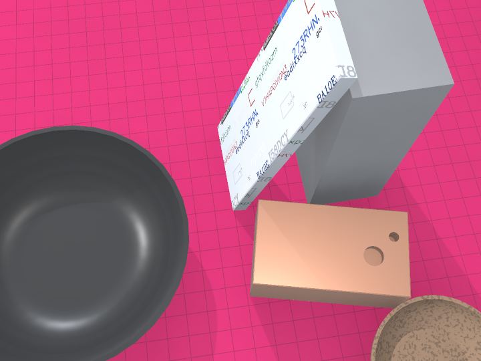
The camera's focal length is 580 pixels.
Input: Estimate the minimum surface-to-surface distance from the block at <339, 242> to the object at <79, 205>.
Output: 1.5 inches
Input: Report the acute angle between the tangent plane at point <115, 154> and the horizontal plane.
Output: 56 degrees
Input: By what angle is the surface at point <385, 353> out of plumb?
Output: 49 degrees
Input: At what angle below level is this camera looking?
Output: 67 degrees
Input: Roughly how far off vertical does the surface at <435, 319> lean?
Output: 48 degrees
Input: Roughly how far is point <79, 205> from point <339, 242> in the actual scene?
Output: 6.6 inches
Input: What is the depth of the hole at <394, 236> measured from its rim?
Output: 0.3 inches
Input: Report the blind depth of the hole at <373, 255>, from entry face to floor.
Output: 0.2 inches
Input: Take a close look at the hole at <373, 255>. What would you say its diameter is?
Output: 0.5 inches
